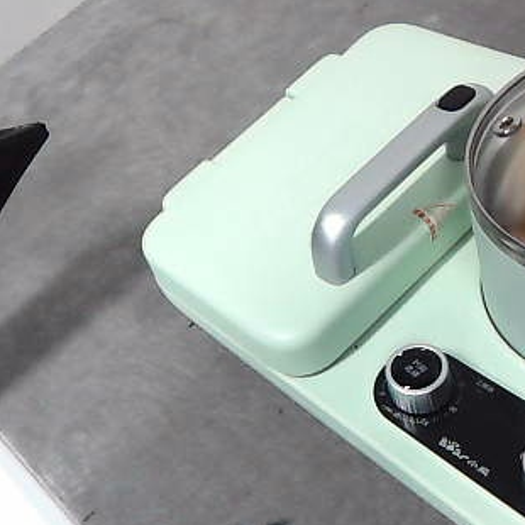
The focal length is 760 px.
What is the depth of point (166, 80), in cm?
74.9
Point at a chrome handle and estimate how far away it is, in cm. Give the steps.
Pixel: (446, 122)
Endpoints: (315, 265), (481, 86)
Apparent size = sqrt((481 - 315)**2 + (265 - 86)**2) = 244 px
Physical size ~ 13.4 cm
Distance = focal length * physical size / apparent size = 760 * 13.4 / 244 = 41.7 cm
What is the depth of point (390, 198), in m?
0.424
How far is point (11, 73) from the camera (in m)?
0.846
